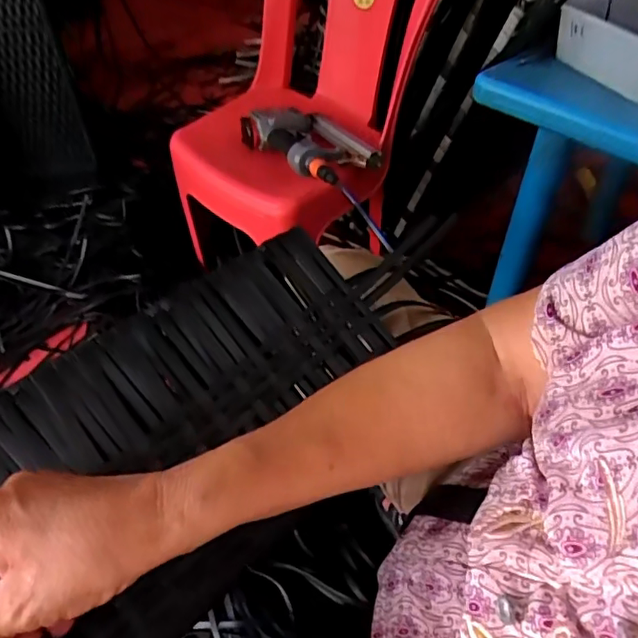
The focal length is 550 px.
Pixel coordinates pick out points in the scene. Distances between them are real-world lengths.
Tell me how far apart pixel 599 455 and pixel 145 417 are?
0.913 feet

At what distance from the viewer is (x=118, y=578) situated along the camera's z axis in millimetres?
256

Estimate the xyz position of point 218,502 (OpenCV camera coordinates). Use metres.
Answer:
(-0.050, 0.090, 0.271)

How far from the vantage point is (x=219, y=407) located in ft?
1.29

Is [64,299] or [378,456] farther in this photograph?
[64,299]

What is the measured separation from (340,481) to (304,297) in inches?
7.46

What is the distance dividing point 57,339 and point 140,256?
0.796 ft

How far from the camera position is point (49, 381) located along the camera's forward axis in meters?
0.36

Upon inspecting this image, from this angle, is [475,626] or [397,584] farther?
[397,584]

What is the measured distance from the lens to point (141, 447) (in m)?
0.37

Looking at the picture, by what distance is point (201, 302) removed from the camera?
415 millimetres

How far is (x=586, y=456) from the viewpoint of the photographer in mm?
228

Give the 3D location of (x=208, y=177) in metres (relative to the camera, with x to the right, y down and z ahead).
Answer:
(-0.189, -0.242, 0.944)

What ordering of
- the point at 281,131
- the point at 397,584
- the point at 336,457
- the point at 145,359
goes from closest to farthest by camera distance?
the point at 336,457 → the point at 397,584 → the point at 145,359 → the point at 281,131

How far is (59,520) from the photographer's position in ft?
0.84

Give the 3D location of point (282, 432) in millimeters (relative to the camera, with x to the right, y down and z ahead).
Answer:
(-20, 62, 300)

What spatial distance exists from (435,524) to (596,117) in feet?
2.06

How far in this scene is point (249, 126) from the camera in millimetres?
942

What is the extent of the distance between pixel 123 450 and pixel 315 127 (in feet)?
2.44

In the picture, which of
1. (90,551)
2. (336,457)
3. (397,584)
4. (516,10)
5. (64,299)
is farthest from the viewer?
(64,299)

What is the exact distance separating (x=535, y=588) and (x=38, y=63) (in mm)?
1453

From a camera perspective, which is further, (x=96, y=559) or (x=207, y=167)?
(x=207, y=167)

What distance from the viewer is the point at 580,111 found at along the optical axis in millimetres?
744
